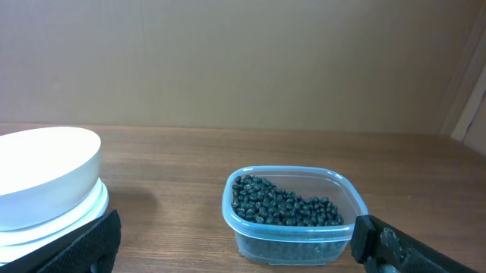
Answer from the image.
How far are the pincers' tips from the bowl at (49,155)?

392 millimeters.

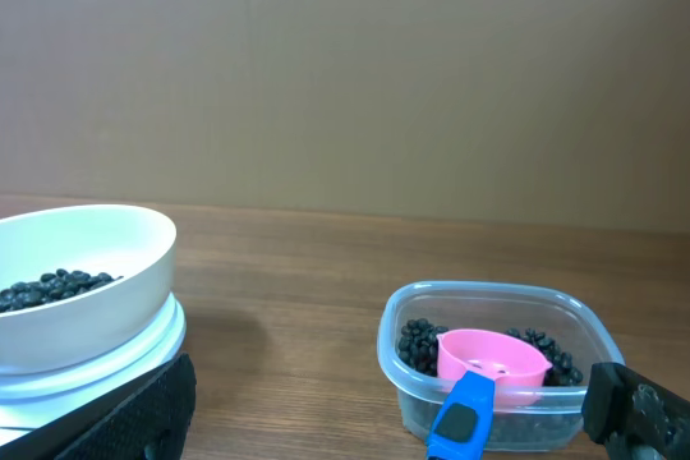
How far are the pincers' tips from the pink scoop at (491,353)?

241 millimeters.

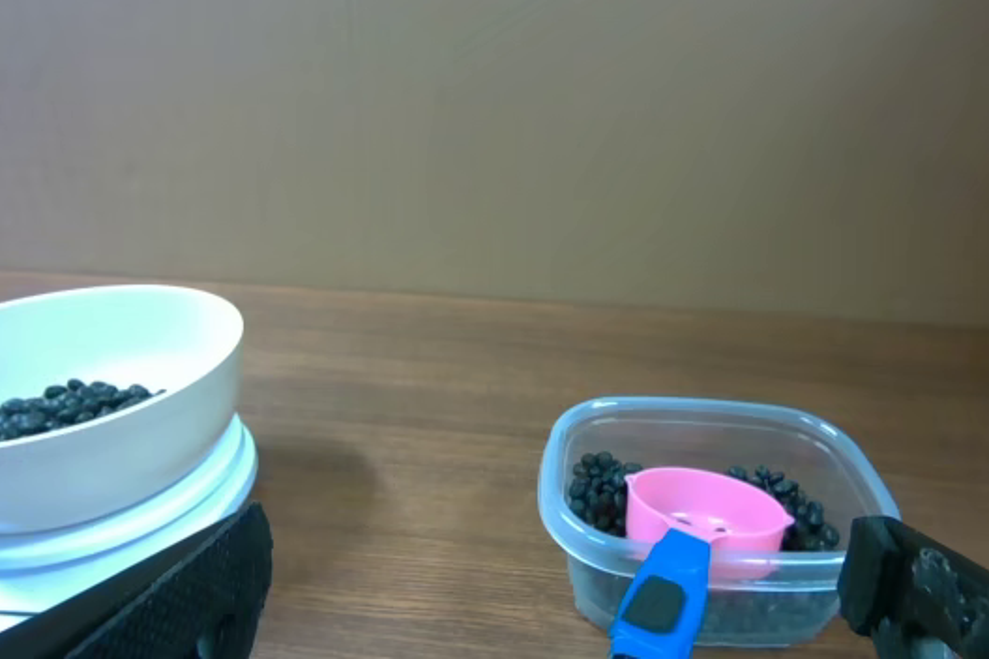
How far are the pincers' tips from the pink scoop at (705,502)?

241 millimeters.

